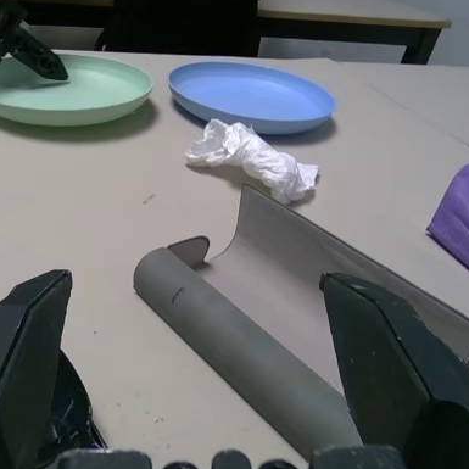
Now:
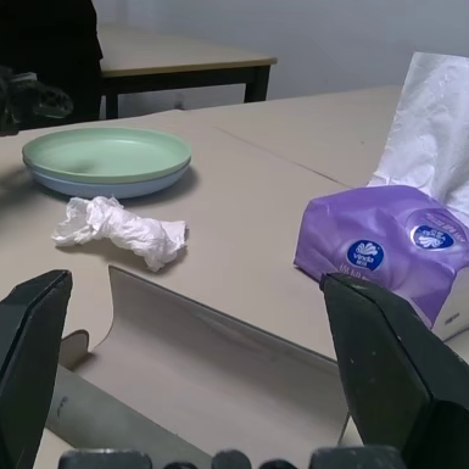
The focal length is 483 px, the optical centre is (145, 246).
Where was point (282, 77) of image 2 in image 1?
[452, 43]
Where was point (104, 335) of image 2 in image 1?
[222, 249]
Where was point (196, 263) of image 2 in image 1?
[324, 207]
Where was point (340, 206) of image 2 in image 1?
out of view
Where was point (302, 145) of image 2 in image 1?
[462, 117]
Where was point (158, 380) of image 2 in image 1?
[268, 300]
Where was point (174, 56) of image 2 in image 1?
[334, 4]
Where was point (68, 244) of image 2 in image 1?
[199, 164]
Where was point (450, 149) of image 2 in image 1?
out of view
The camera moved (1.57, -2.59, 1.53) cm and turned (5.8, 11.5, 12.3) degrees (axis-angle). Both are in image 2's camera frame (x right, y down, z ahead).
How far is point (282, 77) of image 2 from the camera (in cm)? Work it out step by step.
Same point in image 1: (452, 43)
Lens distortion: small
With the camera's turn undone = (452, 43) rotated by (-5.8, -11.5, -12.3) degrees = (284, 70)
Shift in y = 70 - 77 = -7 px, too small to triangulate
Depth ≈ 182.6 cm
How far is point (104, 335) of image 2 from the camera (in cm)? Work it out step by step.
Same point in image 1: (222, 249)
Lens distortion: small
With the camera's turn undone = (222, 249) rotated by (-5.8, -11.5, -12.3) degrees = (129, 292)
Shift in y = 292 - 335 = -43 px
Pixels from centre = 292 - 246 = 46 px
Depth = (focal length × move down - pixels from centre × move ahead) / shift = (483 × (-2.59) - 46 × 1.53) / (-43) = (-1250.97 - 70.38) / (-43) = -1321.35 / (-43) = 30.7 cm
